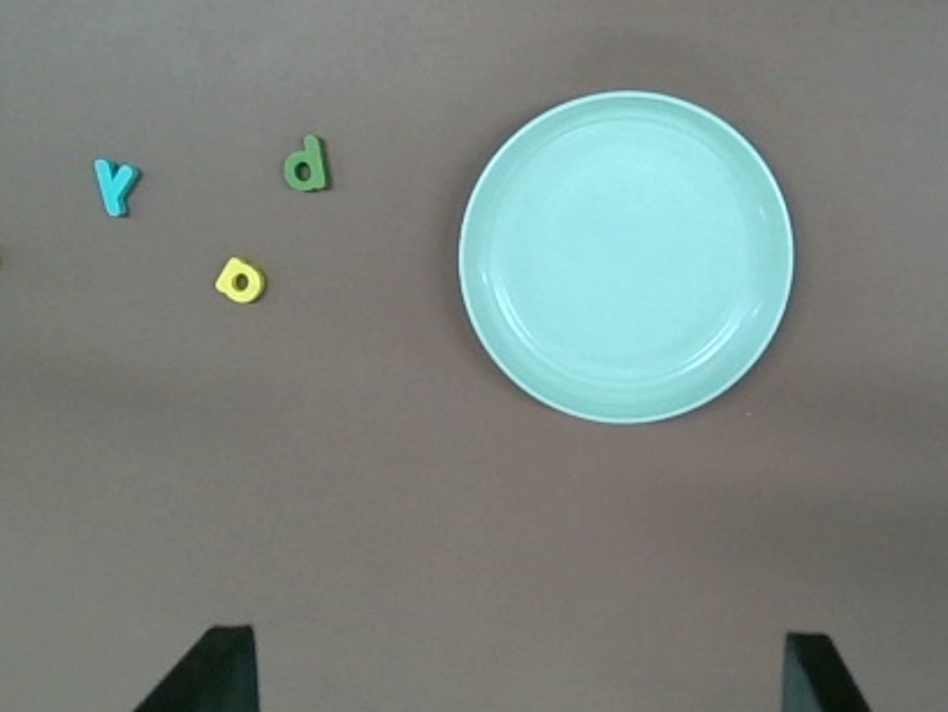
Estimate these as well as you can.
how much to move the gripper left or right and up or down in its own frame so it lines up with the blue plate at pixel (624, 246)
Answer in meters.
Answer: To center the blue plate at pixel (624, 246) on the tool axis, the gripper moves 0.037 m to the right and 0.063 m up.
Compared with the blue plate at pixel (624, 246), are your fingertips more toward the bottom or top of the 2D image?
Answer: The fingertips are nearer the bottom of the 2D image than the blue plate at pixel (624, 246).
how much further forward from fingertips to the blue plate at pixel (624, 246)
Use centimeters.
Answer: The blue plate at pixel (624, 246): 39.9 cm.
